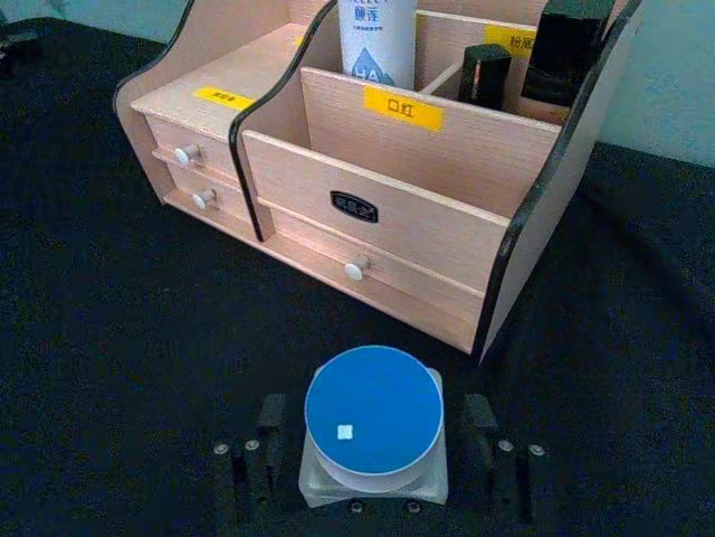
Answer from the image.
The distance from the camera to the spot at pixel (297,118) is 28.6cm.
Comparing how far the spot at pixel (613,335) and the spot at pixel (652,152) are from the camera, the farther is the spot at pixel (652,152).
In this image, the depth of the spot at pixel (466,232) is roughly 19.9cm.
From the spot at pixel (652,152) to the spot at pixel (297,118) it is 30.9cm.
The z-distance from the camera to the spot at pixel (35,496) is 21.1cm.
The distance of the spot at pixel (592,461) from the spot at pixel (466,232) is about 12.1cm.
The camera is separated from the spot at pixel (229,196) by 31.3cm.
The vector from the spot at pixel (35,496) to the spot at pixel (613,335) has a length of 31.0cm.
